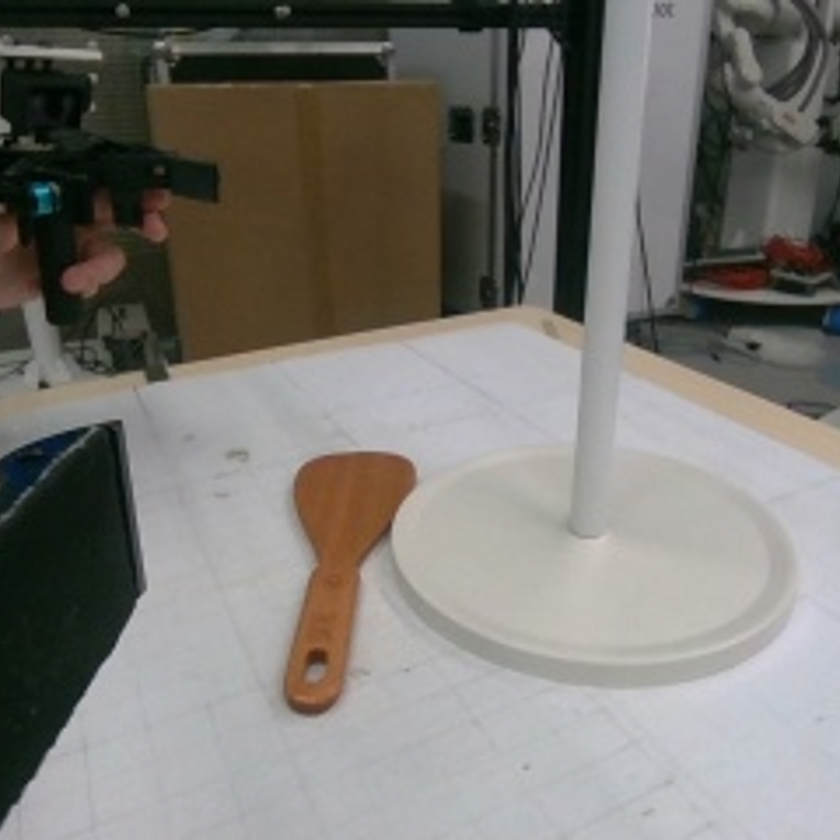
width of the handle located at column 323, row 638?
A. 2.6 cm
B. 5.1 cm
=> A
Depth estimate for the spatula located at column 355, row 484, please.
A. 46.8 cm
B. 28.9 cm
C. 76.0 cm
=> A
